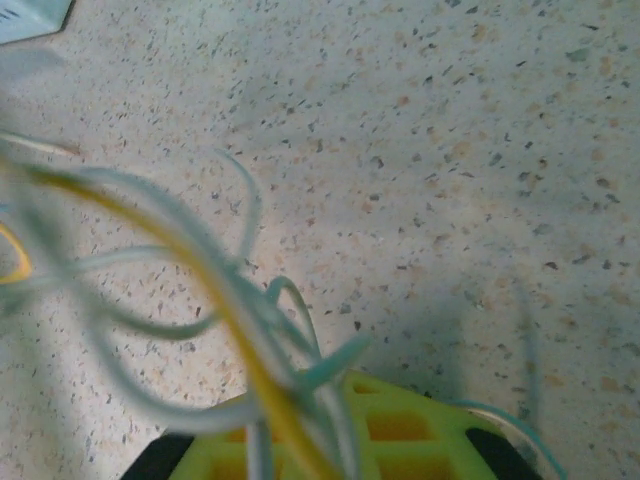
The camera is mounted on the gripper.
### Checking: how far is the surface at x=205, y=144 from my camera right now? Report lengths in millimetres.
Around 153 mm.

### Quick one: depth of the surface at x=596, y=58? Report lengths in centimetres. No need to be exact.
Around 9 cm.

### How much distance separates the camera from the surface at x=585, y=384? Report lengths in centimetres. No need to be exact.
Around 7 cm.

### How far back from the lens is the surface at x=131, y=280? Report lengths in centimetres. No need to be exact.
Around 15 cm.

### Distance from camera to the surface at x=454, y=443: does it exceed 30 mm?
Yes.

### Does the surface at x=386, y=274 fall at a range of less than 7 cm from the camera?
No.

